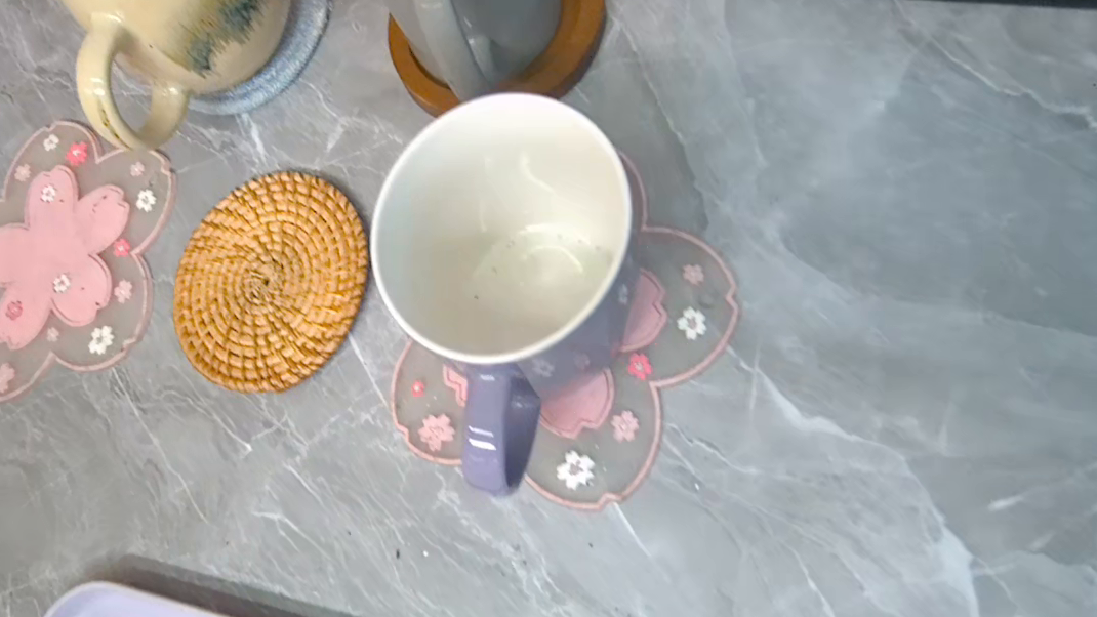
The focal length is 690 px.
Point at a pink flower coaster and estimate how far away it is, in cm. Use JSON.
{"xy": [41, 268], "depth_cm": 38.3}
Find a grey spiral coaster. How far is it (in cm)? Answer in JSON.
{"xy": [253, 92], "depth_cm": 37.1}
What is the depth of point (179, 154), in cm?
38.2
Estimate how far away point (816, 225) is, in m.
0.286
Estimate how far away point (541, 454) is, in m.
0.289
